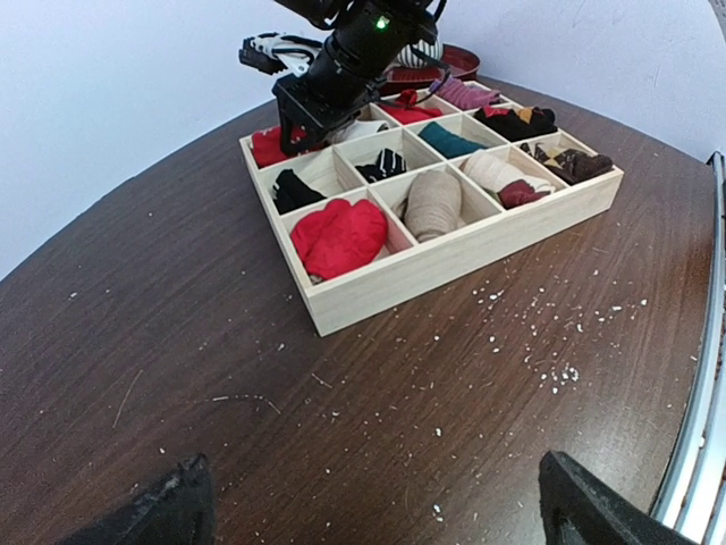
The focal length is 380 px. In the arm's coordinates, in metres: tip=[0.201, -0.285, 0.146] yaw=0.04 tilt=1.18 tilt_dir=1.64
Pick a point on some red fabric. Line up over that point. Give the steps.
Red fabric: pixel (338, 239)
Where the gripper would land: (393, 529)
Error right in the picture ≈ -0.036 m
Error up in the picture ≈ 0.194 m
Picture right, in the arm's axes = (cos(yaw), sin(yaw)) = (cos(0.04), sin(0.04)) = (0.999, 0.040)
Picture up, in the arm's axes = (-sin(yaw), cos(yaw)) = (-0.040, 0.999)
Move = error right · picture right + error up · picture up = -0.036 · (0.999, 0.040) + 0.194 · (-0.040, 0.999) = (-0.044, 0.192) m
Target = tip + move = (0.201, -0.285) + (-0.044, 0.192) = (0.157, -0.093) m
Distance to move = √((-0.044)² + 0.192²) = 0.197 m
Lined up to begin with (within 0.02 m)? 0.197 ≥ 0.02, so no
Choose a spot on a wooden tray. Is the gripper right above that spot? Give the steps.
Wooden tray: pixel (406, 269)
Where the gripper would land: (393, 529)
Error right in the picture ≈ 0.014 m
Error up in the picture ≈ 0.171 m
Picture right, in the arm's axes = (cos(yaw), sin(yaw)) = (cos(0.04), sin(0.04)) = (0.999, 0.040)
Picture up, in the arm's axes = (-sin(yaw), cos(yaw)) = (-0.040, 0.999)
Move = error right · picture right + error up · picture up = 0.014 · (0.999, 0.040) + 0.171 · (-0.040, 0.999) = (0.007, 0.171) m
Target = tip + move = (0.201, -0.285) + (0.007, 0.171) = (0.208, -0.114) m
Distance to move = √(0.007² + 0.171²) = 0.171 m
Lined up (within 0.02 m)? 0.171 ≥ 0.02, so no
